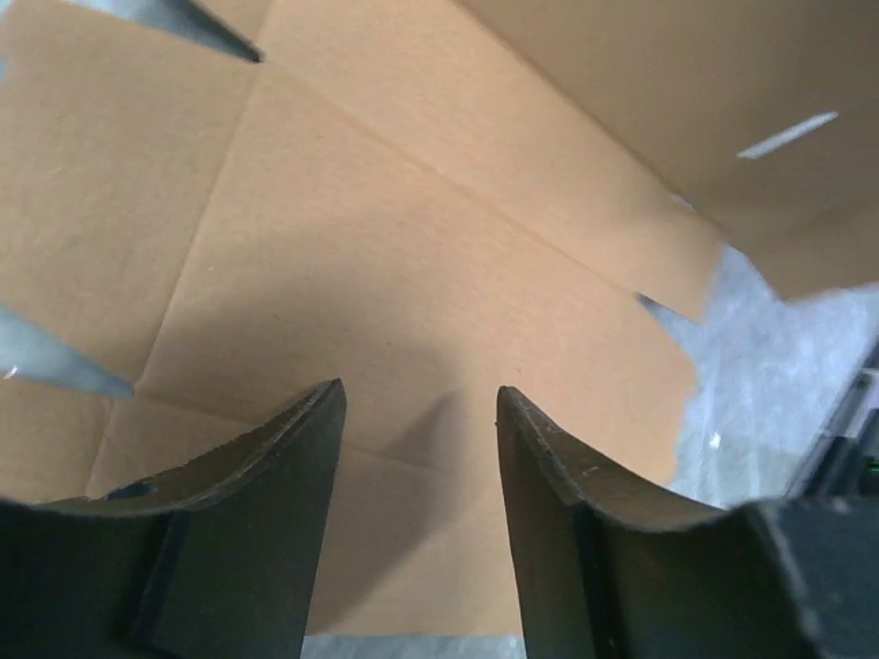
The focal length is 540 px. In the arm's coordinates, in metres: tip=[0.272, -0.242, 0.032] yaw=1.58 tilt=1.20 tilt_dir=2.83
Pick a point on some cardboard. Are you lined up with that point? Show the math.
Cardboard: at (379, 206)
Going straight down, the gripper lands at: (378, 400)
Gap right in the picture: about -0.006 m
Gap up in the picture: about 0.060 m
Picture right, in the arm's axes = (cos(yaw), sin(yaw)) = (cos(1.58), sin(1.58)) = (-0.009, 1.000)
Picture up, in the arm's axes = (-sin(yaw), cos(yaw)) = (-1.000, -0.009)
Move = gap right * picture right + gap up * picture up = -0.006 * (-0.009, 1.000) + 0.060 * (-1.000, -0.009) = (-0.060, -0.007) m
Target = tip + move = (0.272, -0.242) + (-0.060, -0.007) = (0.212, -0.249) m
Length of the move = sqrt((-0.060)^2 + (-0.007)^2) = 0.060 m
Lined up (within 0.02 m)? 0.060 >= 0.02, so no
